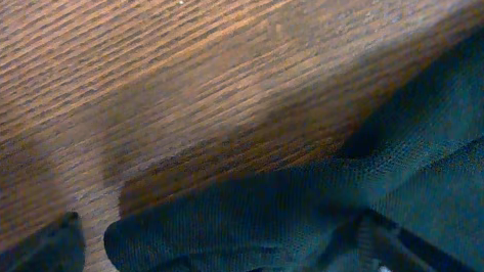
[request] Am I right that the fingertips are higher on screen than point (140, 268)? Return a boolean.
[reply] true
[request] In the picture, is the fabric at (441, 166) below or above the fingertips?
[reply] above
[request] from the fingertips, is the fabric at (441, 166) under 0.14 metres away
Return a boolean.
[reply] true
